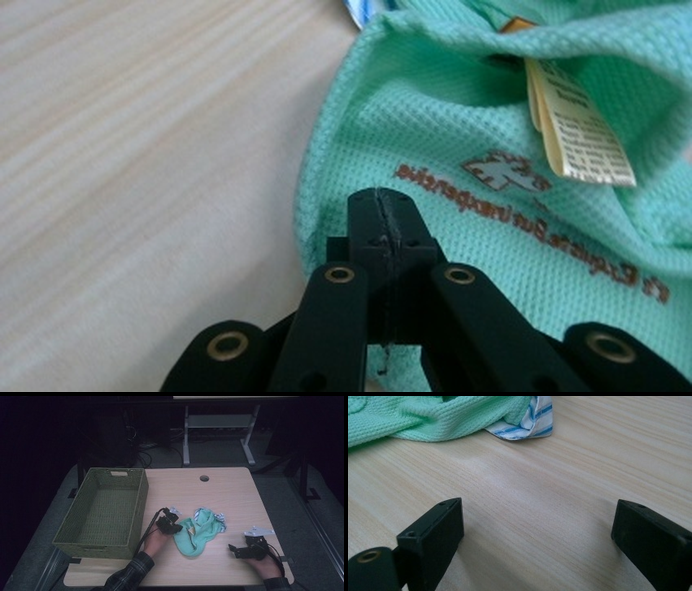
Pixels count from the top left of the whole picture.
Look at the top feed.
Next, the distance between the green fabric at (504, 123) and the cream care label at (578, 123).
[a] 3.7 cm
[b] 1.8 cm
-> b
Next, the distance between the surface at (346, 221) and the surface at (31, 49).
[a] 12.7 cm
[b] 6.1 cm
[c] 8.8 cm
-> a
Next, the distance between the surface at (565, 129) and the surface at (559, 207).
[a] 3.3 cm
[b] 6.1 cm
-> a
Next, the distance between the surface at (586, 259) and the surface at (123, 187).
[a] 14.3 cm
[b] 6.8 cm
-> a
